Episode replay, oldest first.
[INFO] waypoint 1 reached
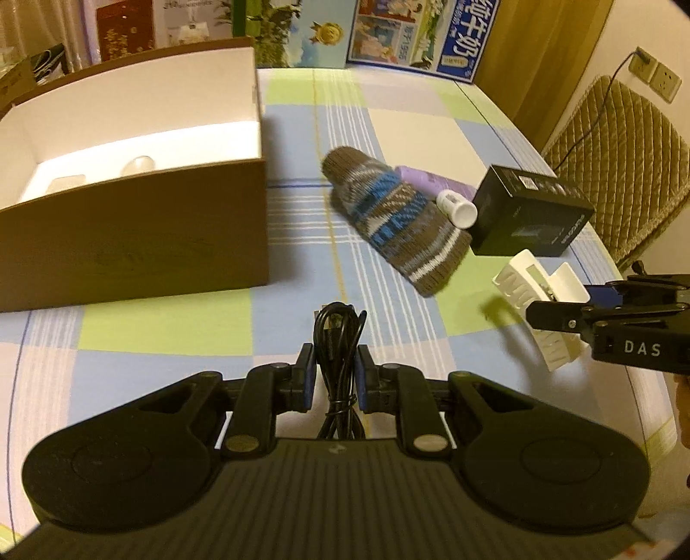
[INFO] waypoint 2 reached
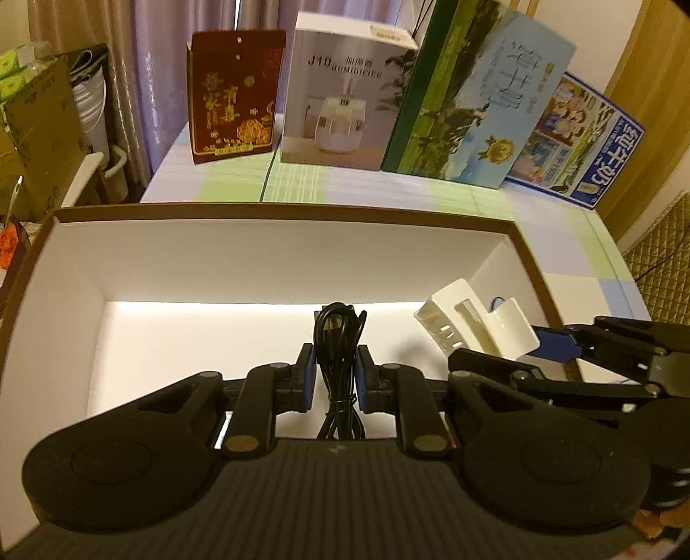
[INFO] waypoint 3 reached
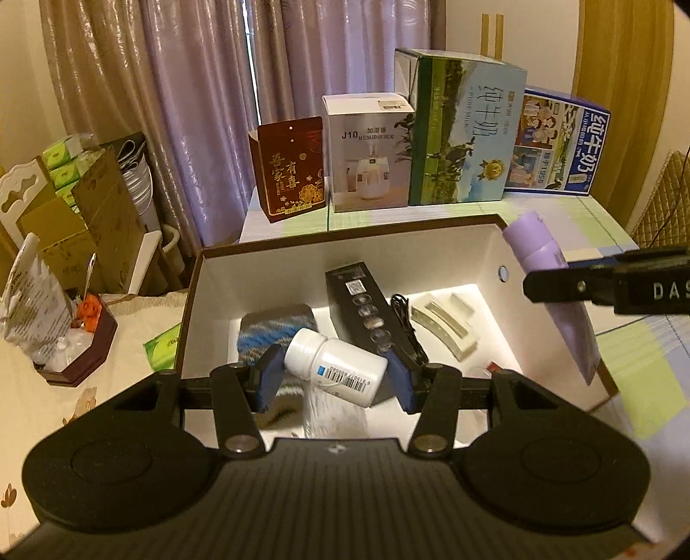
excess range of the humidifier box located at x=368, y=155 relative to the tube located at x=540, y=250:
0.326 m
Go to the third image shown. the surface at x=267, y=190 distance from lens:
0.501 m
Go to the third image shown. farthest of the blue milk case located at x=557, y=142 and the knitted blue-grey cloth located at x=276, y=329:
the blue milk case
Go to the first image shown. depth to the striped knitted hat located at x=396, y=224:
0.251 m
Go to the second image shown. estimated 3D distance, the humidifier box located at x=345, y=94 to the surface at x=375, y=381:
0.326 m
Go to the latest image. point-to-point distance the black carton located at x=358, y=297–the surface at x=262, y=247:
0.112 m
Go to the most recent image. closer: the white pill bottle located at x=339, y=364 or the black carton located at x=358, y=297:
the white pill bottle
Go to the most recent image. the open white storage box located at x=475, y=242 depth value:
0.364 m
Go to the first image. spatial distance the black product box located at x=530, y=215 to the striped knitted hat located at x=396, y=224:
0.129 m
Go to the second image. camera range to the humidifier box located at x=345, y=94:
0.324 m
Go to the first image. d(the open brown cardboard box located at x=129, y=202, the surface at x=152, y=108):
0.255 m
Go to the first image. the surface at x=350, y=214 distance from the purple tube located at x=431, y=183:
0.101 m
